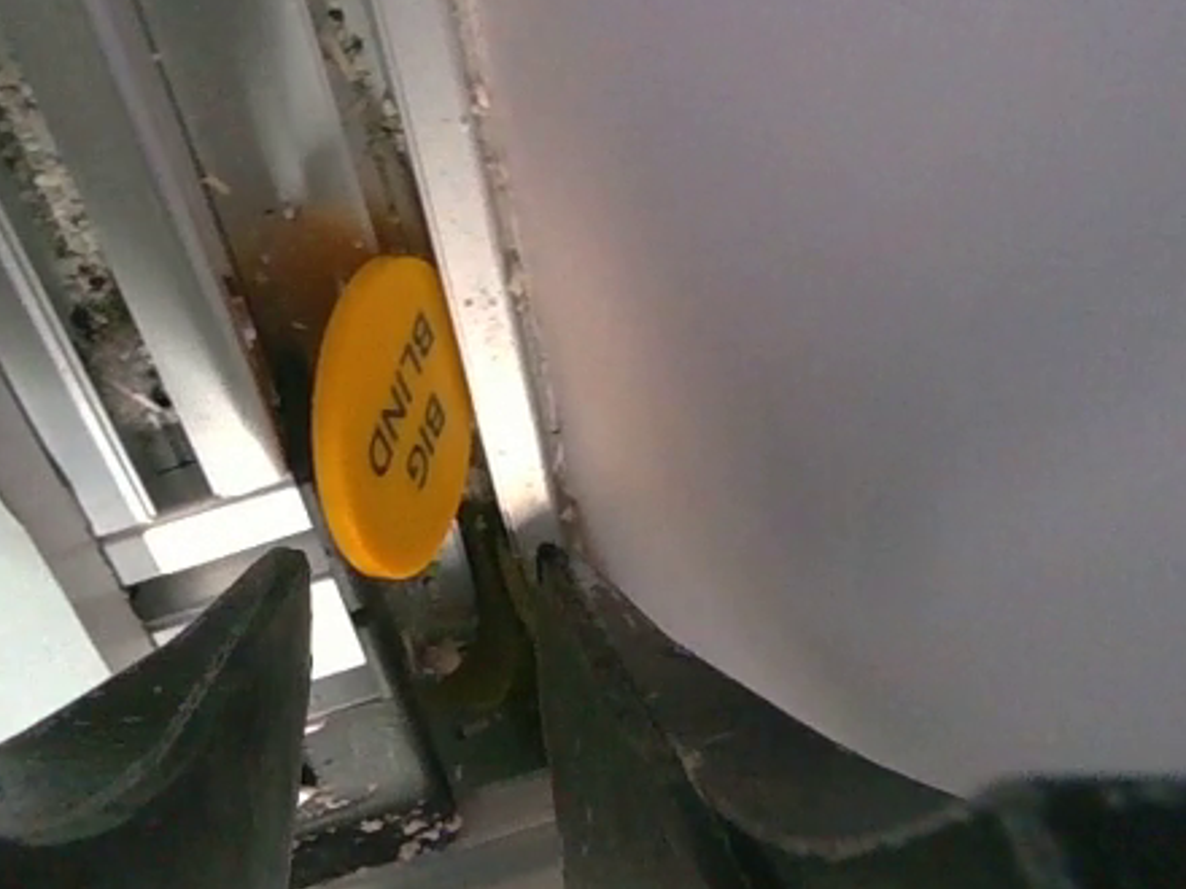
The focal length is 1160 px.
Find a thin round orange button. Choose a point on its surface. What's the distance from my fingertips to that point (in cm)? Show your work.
Where the fingertips would meet: at (420, 564), depth: about 14.9 cm
Thin round orange button: at (386, 397), depth: about 16.9 cm
Forward = object depth - fingertip depth = 16.9 - 14.9 = 2.0 cm
Right of the fingertips: about -0.5 cm
Down from the fingertips: about -2.2 cm
Total distance = sqrt(forward^2 + right^2 + down^2) = sqrt(2.0^2 + (-0.5)^2 + (-2.2)^2) = 3.0 cm
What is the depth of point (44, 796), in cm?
6.9
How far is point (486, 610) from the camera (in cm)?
21.9
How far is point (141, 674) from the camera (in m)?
0.10
